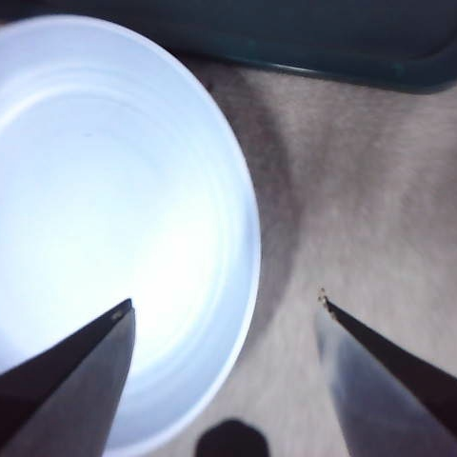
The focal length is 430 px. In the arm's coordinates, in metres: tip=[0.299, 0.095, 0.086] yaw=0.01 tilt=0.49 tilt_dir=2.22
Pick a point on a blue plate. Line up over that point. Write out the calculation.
Blue plate: pixel (76, 219)
Spot straight below the gripper: (274, 296)
Offset right in the picture ≈ -0.101 m
Offset up in the picture ≈ 0.034 m
Picture right, in the arm's axes = (cos(yaw), sin(yaw)) = (cos(0.01), sin(0.01)) = (1.000, 0.010)
Picture up, in the arm's axes = (-sin(yaw), cos(yaw)) = (-0.010, 1.000)
Move = offset right × picture right + offset up × picture up = -0.101 × (1.000, 0.010) + 0.034 × (-0.010, 1.000) = (-0.101, 0.033) m
Goal = tip + move = (0.299, 0.095) + (-0.101, 0.033) = (0.198, 0.128) m
Distance to move = √((-0.101)² + 0.033²) = 0.106 m
Lined up before moving (within 0.02 m)? 0.106 ≥ 0.02, so no
